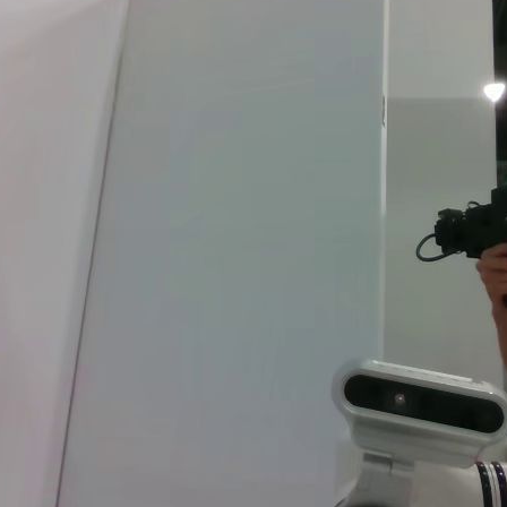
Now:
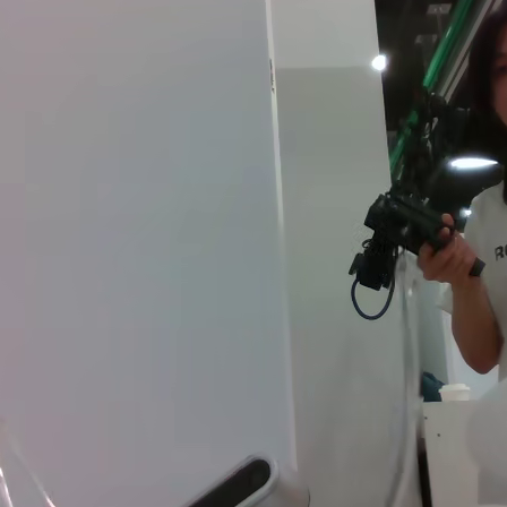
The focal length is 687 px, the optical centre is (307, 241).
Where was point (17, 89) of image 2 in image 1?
[156, 114]
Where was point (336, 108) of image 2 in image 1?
[446, 137]
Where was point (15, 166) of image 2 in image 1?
[149, 182]
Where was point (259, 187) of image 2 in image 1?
[362, 213]
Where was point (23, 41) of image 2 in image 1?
[163, 72]
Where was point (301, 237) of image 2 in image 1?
[402, 262]
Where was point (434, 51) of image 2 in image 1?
out of view
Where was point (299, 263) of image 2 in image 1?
[398, 287]
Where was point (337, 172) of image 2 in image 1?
[443, 200]
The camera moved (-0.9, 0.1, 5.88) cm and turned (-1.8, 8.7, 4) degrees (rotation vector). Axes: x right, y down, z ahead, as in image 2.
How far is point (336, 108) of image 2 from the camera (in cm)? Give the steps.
Match in image 1: (446, 137)
Lens distortion: small
Without the rotation = (446, 137) rotated by (1.8, -8.7, -4) degrees = (332, 111)
Shift in x = 332 - 336 = -4 px, too small to triangulate
Estimated depth ≈ 211.0 cm
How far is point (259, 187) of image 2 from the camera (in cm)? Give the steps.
Match in image 1: (362, 213)
Lens distortion: small
Without the rotation = (362, 213) rotated by (1.8, -8.7, -4) degrees = (255, 191)
Shift in x = 255 - 259 = -4 px, too small to triangulate
Estimated depth ≈ 85.5 cm
